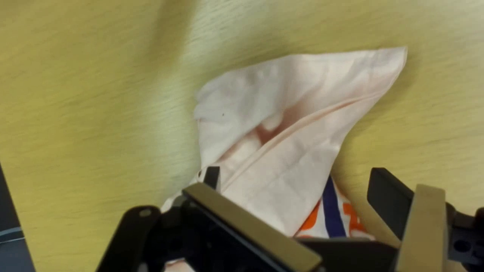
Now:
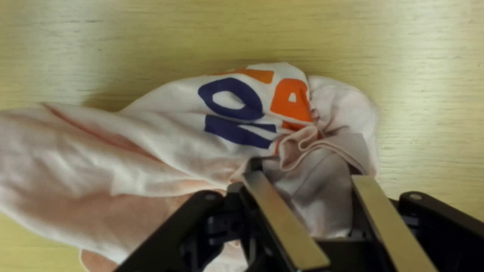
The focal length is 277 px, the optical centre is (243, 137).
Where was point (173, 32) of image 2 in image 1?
[362, 129]
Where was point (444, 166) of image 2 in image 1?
out of view
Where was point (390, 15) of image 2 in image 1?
out of view
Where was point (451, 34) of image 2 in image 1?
out of view
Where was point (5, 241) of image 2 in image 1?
out of view
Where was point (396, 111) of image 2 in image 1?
out of view
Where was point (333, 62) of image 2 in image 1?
out of view
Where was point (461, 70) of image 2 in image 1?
out of view
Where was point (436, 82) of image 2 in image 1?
out of view
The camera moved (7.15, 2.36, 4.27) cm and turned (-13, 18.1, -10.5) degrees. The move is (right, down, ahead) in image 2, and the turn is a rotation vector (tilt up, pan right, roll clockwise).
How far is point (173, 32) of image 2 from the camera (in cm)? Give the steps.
Match in image 1: (362, 129)
Lens distortion: small
Without the rotation = (362, 129) rotated by (13, -18.1, 10.5) degrees = (275, 81)
Disparity in x = 275 − 173 = 102 px
Pixels from centre = 275 − 243 = 32 px
Depth = (focal length × move right − pixels from centre × move ahead) / disparity = (277 × 7.15 − 32 × 4.27) / 102 = (1980.55 − 136.64) / 102 = 1843.91 / 102 = 18.1 cm
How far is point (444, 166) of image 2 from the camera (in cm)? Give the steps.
Match in image 1: out of view, so can't triangulate
Depth by eye ≈ 19.4 cm
